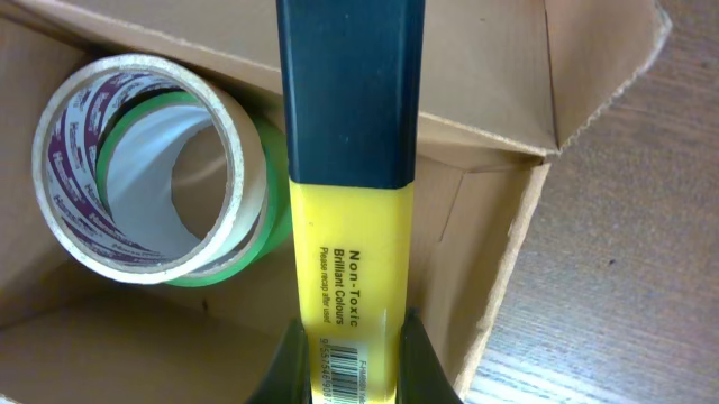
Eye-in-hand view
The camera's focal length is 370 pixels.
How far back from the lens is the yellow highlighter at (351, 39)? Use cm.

5.8 cm.

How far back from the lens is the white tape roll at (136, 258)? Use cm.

15.7 cm.

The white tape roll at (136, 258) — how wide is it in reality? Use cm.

9.4 cm.

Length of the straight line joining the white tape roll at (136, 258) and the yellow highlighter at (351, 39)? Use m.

0.146 m.

